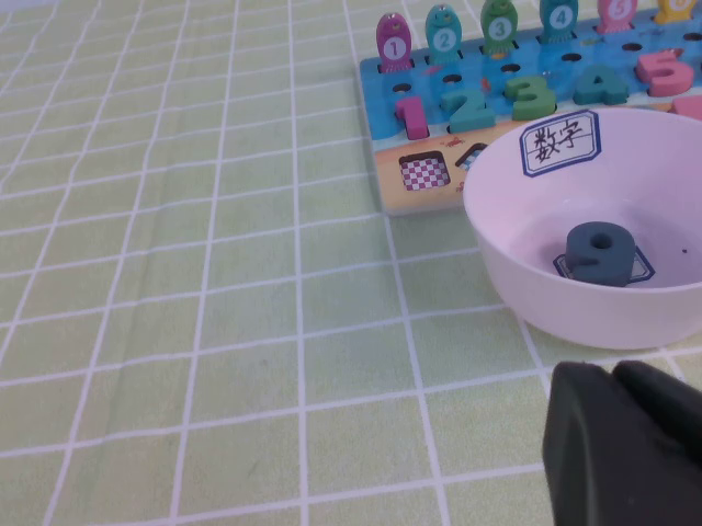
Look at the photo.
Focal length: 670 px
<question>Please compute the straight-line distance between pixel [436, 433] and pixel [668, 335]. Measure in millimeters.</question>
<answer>91 mm</answer>
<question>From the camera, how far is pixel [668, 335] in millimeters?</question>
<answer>242 mm</answer>
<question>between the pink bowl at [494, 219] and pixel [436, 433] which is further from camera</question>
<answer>the pink bowl at [494, 219]</answer>
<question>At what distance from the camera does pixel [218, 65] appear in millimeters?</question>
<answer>522 mm</answer>
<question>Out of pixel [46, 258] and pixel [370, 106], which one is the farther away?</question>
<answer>pixel [370, 106]</answer>
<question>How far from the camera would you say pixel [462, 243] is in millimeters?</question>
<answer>325 mm</answer>
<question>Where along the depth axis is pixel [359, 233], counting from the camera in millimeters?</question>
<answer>342 mm</answer>
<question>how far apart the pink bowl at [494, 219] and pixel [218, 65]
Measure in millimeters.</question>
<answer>309 mm</answer>
